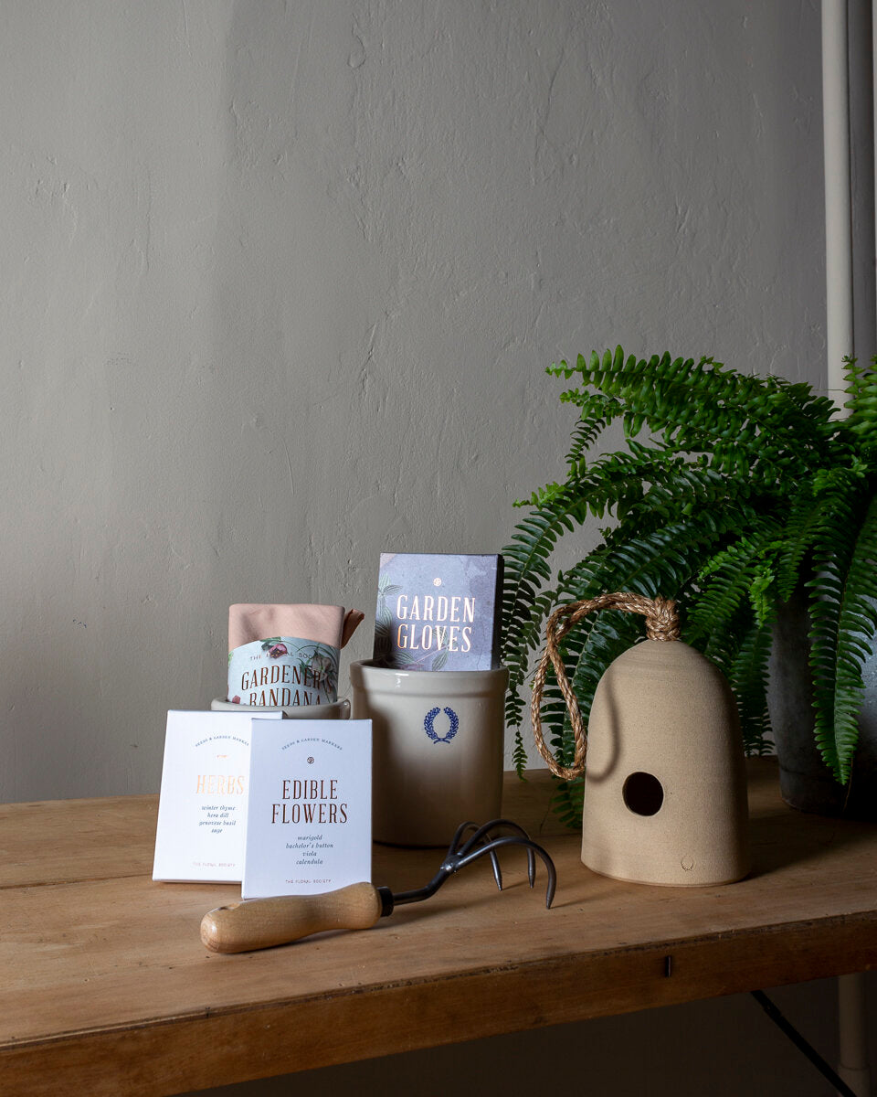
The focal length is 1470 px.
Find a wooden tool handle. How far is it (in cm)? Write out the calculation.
Location: (289, 918)
Edge pixels: (201, 933), (380, 903)
Size in the image = √((380 − 201)² + (933 − 903)²) = 181 px
Actual size ≈ 12.6 cm
Distance from the camera = focal length × actual size ÷ size in the image = 1470 × 12.6 ÷ 181 = 102.3 cm
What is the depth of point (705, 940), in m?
1.03
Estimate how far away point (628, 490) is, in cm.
132.3
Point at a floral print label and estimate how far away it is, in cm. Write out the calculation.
Location: (283, 673)
Edge pixels: (228, 674), (336, 671)
Size in the image = √((336 − 228)² + (674 − 671)²) = 108 px
Actual size ≈ 8.9 cm
Distance from the camera = focal length × actual size ÷ size in the image = 1470 × 8.9 ÷ 108 = 121.1 cm
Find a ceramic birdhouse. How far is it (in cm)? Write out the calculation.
Location: (654, 757)
Edge pixels: (610, 594), (690, 884)
Size in the image = √((690 − 610)² + (884 − 594)²) = 301 px
Actual size ≈ 23.0 cm
Distance from the camera = focal length × actual size ÷ size in the image = 1470 × 23.0 ÷ 301 = 112.3 cm
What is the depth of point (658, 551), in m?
1.26
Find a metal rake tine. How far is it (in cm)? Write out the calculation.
Location: (516, 843)
Edge pixels: (478, 846), (555, 873)
Size in the image = √((555 − 478)² + (873 − 846)²) = 82 px
Actual size ≈ 6.2 cm
Distance from the camera = focal length × actual size ÷ size in the image = 1470 × 6.2 ÷ 82 = 111.1 cm
